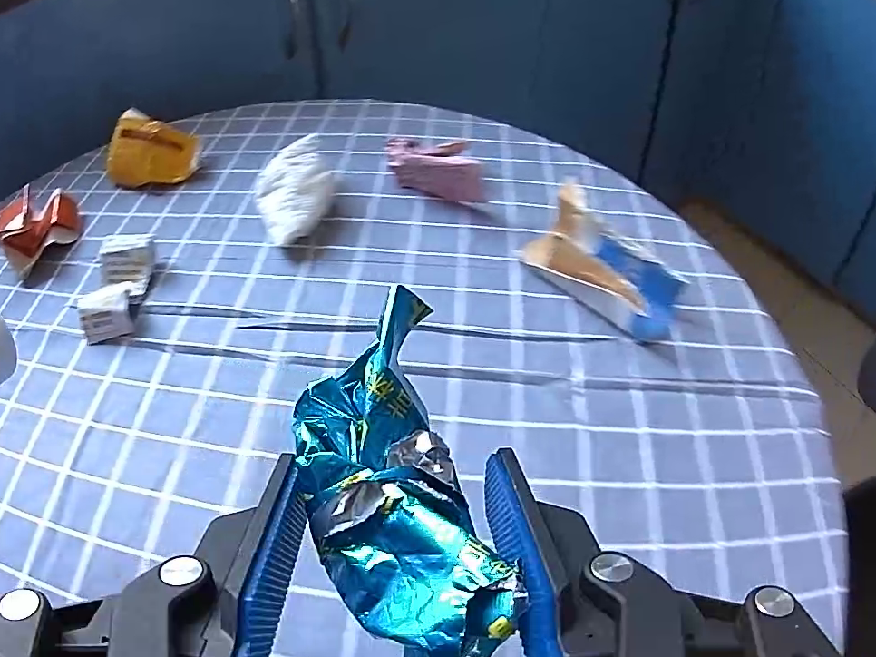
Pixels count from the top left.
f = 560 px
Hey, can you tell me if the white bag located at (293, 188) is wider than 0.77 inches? Yes
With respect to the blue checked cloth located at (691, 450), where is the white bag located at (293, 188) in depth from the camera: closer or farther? Farther
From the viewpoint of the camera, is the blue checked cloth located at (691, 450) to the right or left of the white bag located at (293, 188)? Right
